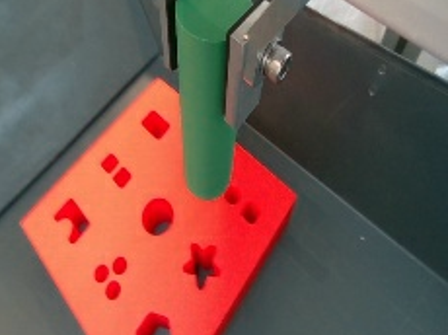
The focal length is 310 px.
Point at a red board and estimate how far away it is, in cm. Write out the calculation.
Position in the image: (139, 260)
Endpoints: (70, 169), (232, 313)
Size in the image = sqrt((232 - 70)^2 + (313 - 169)^2) = 217 px
Physical size ≈ 23.2 cm
Distance from the camera = focal length * physical size / size in the image = 310 * 23.2 / 217 = 33.1 cm
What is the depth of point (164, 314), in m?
0.296
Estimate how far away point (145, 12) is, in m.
0.523
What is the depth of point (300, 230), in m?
0.374
